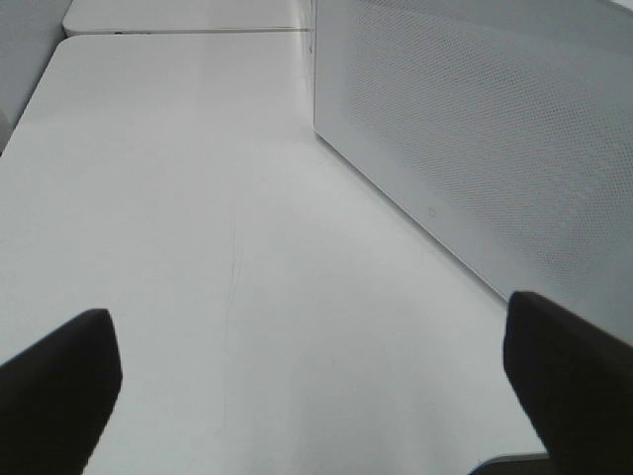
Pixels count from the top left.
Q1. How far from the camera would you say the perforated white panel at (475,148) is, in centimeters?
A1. 36.9

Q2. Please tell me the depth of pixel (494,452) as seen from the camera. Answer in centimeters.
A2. 34.4

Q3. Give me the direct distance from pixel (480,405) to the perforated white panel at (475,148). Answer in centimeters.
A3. 19.1

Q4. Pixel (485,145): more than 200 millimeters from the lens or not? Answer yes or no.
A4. Yes.

